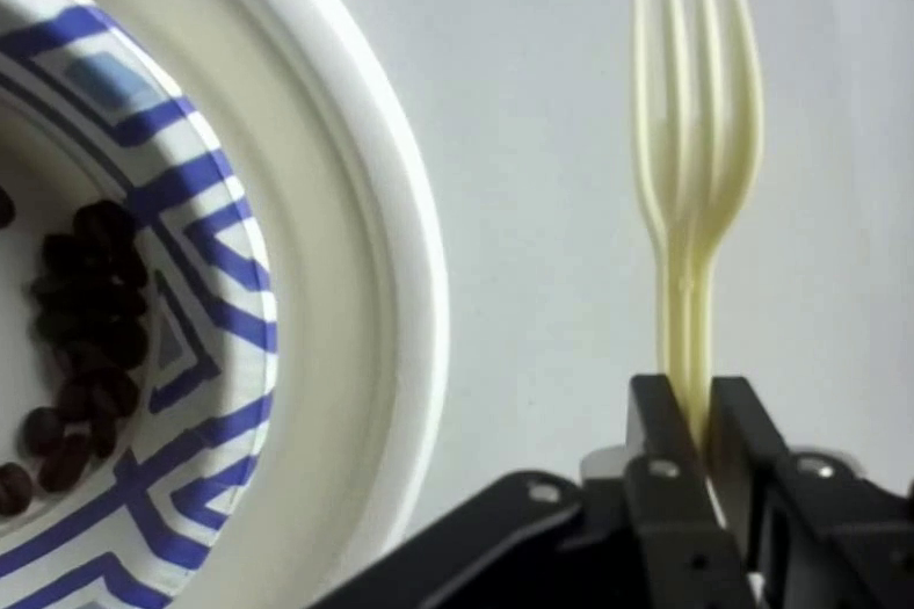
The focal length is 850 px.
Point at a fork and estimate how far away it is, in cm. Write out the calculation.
Position in the image: (693, 166)
Edges: (639, 200), (745, 200)
Span in pixels = 745 - 639 = 106 px
Physical span ≈ 2.2 cm
Depth = focal length * physical span / span in pixels = 850 * 2.2 / 106 = 17.6 cm
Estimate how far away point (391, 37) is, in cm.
19.0
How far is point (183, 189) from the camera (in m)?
0.149
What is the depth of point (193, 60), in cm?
16.9
